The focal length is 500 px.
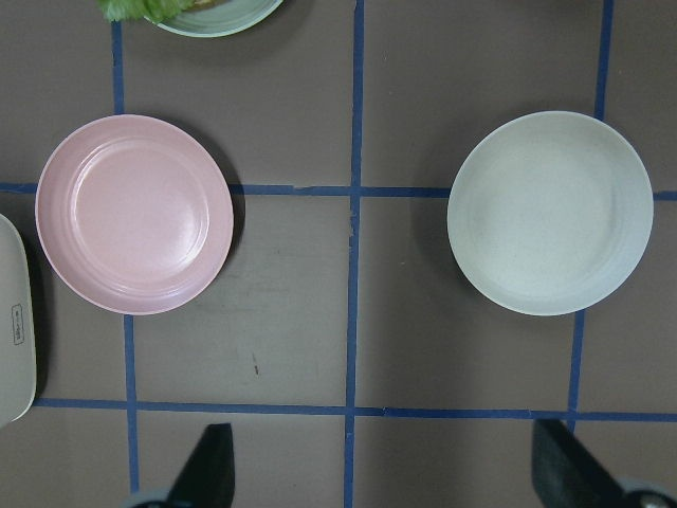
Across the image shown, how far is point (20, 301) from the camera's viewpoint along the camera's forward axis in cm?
51.2

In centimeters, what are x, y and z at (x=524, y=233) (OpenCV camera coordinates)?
(18.5, -2.0, 51.7)

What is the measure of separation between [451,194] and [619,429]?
33.8 centimetres

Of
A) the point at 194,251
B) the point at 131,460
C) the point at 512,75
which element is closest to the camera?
the point at 512,75

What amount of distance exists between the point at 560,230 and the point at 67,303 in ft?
1.776

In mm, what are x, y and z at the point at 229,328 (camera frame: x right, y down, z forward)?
(-132, 85, 552)

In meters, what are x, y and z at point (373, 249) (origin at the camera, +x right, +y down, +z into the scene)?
(0.029, -0.004, 0.532)

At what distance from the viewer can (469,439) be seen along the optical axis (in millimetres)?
567

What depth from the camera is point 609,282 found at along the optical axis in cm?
51.3

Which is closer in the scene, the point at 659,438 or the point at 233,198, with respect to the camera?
the point at 233,198

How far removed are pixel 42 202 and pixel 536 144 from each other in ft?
1.674

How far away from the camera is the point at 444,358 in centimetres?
55.1

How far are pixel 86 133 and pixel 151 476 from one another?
399 millimetres

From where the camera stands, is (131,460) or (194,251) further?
(131,460)

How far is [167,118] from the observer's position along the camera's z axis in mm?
514

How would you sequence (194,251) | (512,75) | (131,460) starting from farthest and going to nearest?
(131,460), (194,251), (512,75)

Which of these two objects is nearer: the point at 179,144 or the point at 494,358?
the point at 179,144

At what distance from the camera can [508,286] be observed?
20.71 inches

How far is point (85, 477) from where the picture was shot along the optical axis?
0.591 meters

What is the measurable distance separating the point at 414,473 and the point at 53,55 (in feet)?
1.964

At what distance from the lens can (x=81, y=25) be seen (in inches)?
19.54

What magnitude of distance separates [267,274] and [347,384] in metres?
0.154

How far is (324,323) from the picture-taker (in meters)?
0.548
